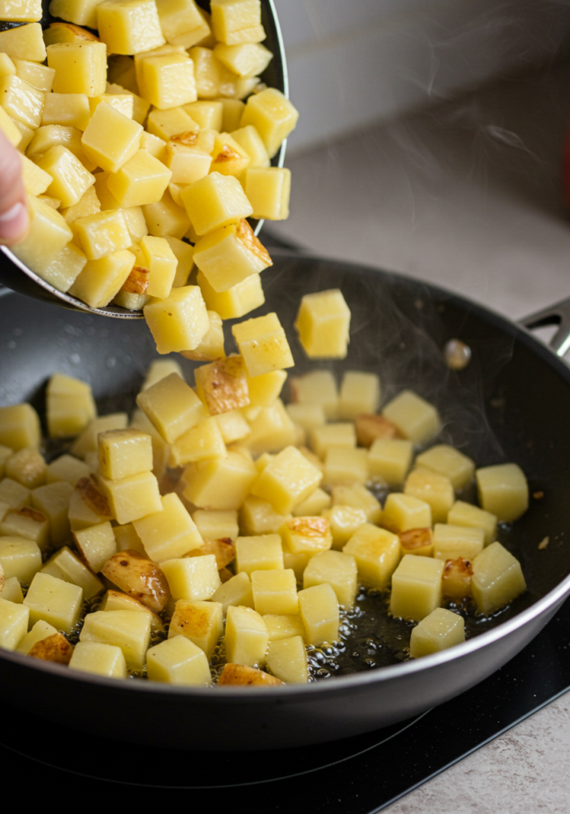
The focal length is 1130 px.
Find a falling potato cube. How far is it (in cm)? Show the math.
Pixel: (324, 325)
Edges: (323, 292), (325, 358)
Size in pixels = sqrt((325 - 323)**2 + (358 - 292)**2) = 66 px
Actual size ~ 2.8 cm
Distance from the camera = focal length * actual size / size in pixels = 1130 * 2.8 / 66 = 47.9 cm
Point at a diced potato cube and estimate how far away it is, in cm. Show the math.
Pixel: (41, 235)
Edges: (34, 269), (48, 206)
Size in pixels = sqrt((48 - 34)**2 + (269 - 206)**2) = 65 px
Actual size ~ 2.1 cm
Distance from the camera = focal length * actual size / size in pixels = 1130 * 2.1 / 65 = 36.5 cm
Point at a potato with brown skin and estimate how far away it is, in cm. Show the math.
Pixel: (138, 578)
Edges: (110, 556), (168, 600)
Size in pixels = sqrt((168 - 110)**2 + (600 - 556)**2) = 73 px
Actual size ~ 2.7 cm
Distance from the camera = focal length * actual size / size in pixels = 1130 * 2.7 / 73 = 41.8 cm
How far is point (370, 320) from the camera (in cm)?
55.6
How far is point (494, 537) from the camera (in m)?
0.473
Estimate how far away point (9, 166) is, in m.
0.321
